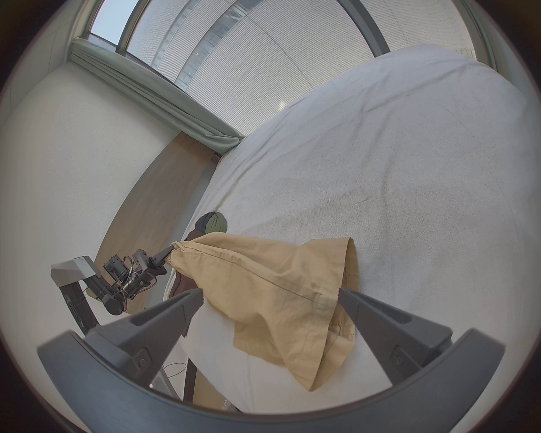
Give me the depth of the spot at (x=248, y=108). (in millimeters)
Approximately 1042 millimeters

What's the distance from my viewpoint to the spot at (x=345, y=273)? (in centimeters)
Approximately 18.7 centimeters

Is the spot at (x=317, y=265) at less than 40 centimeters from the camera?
Yes

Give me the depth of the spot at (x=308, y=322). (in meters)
Approximately 0.138 meters

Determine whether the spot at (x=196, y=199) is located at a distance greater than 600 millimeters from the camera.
Yes

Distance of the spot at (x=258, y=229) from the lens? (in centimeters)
Approximately 40.5 centimeters

